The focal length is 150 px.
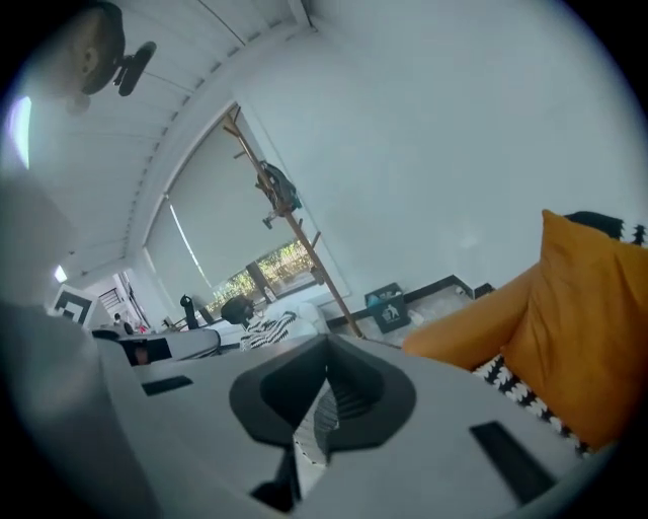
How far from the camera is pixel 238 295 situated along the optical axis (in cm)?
171.7

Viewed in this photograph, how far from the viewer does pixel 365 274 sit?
116.6 cm

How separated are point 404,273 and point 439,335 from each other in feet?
2.830

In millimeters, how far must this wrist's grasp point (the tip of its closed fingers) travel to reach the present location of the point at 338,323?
1363

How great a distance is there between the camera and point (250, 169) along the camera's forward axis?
1.226m

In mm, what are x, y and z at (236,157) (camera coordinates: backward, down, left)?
(-653, -553, 490)

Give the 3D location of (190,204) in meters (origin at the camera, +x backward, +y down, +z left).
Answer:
(-1.459, -0.708, 1.711)

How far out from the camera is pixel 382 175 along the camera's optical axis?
0.924 metres

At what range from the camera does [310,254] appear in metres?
0.712

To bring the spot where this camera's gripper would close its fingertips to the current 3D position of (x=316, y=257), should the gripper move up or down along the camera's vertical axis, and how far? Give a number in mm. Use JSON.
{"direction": "up", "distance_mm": 67}

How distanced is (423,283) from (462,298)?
0.314 m

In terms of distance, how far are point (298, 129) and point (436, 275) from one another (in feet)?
5.046

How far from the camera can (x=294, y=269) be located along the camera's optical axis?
1682mm

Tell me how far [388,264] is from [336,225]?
48.1cm

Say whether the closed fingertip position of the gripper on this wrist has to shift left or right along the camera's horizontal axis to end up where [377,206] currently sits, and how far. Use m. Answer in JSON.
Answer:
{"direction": "right", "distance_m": 0.346}

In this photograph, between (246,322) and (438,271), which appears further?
(246,322)

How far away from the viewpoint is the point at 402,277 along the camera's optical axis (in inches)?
43.75

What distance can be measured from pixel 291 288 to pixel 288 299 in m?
0.151

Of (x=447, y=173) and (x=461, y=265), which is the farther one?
(x=461, y=265)

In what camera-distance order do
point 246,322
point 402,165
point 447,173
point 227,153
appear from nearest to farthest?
point 447,173
point 402,165
point 227,153
point 246,322

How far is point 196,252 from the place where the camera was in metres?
1.671

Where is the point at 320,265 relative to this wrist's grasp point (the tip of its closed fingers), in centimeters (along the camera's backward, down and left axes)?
(-62.4, -3.3, 3.0)

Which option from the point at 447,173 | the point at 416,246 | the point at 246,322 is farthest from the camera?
the point at 246,322

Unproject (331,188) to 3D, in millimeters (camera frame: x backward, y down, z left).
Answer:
(-1023, -519, -25)

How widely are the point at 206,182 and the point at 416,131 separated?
204.7 cm

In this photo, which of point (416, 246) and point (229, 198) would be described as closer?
point (416, 246)

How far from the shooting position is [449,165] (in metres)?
0.675
